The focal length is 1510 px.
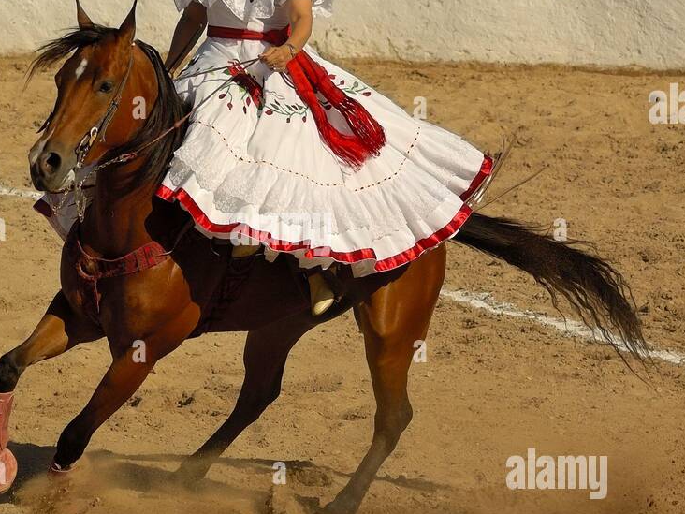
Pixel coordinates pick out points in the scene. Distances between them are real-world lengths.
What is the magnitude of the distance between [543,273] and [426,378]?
5.00 ft

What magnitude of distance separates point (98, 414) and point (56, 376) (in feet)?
7.37

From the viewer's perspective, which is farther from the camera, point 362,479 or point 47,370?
point 47,370

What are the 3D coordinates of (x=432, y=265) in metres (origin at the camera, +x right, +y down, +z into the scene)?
(0.39, 0.04, 6.46)

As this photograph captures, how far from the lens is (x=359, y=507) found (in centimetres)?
656

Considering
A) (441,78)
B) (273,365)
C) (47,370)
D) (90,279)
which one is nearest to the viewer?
(90,279)

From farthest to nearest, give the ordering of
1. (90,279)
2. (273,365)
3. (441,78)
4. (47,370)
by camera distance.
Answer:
(441,78)
(47,370)
(273,365)
(90,279)

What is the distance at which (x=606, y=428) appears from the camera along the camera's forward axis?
7.57m

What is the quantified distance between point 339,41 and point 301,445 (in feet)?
20.5

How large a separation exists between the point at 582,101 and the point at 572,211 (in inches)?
79.4

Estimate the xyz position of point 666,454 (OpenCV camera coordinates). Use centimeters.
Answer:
(154, 94, 721)

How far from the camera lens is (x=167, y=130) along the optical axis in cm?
561

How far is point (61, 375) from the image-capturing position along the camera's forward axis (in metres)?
7.93

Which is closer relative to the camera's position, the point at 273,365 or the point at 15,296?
the point at 273,365

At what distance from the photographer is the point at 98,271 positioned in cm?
565

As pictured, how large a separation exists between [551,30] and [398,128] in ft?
22.8

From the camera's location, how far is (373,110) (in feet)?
20.6

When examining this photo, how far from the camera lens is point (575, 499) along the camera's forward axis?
6.73 meters

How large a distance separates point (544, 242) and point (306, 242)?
1.52 m

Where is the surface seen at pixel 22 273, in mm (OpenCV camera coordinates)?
(-1952, 103, 9130)

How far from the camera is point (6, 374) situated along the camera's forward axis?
5.62 meters

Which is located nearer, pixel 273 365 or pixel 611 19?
pixel 273 365

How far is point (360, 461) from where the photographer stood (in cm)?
719
